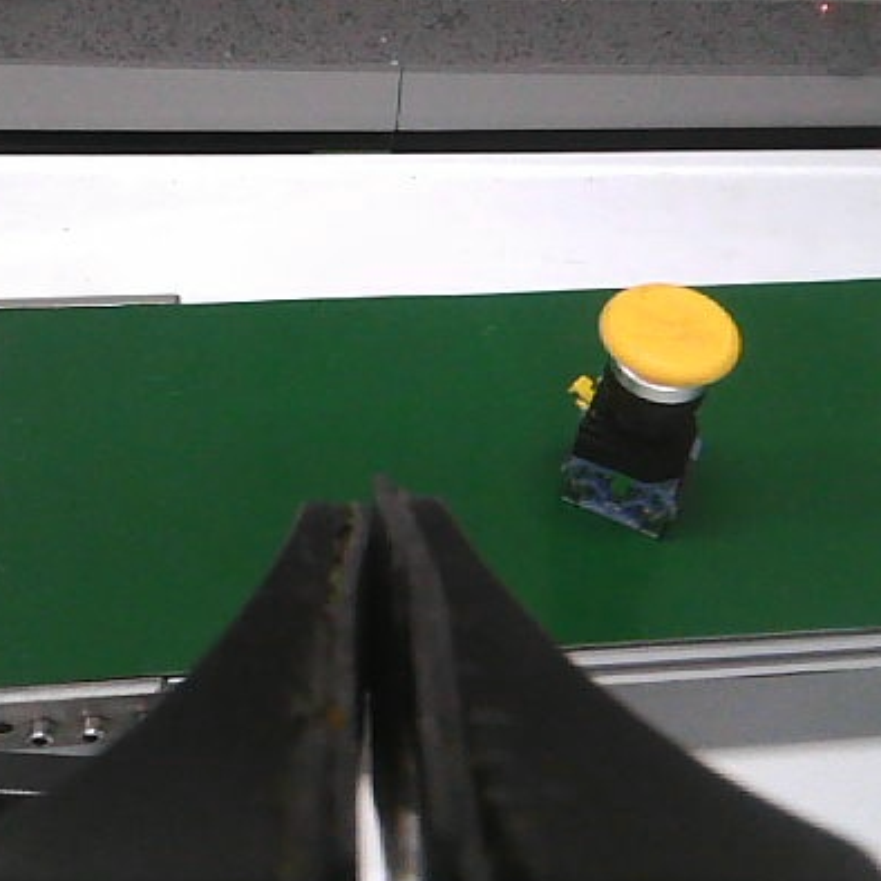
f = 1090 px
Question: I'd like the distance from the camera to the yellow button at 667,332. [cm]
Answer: About 30.7 centimetres from the camera.

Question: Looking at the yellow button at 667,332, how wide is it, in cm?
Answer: I'd put it at 3.7 centimetres.

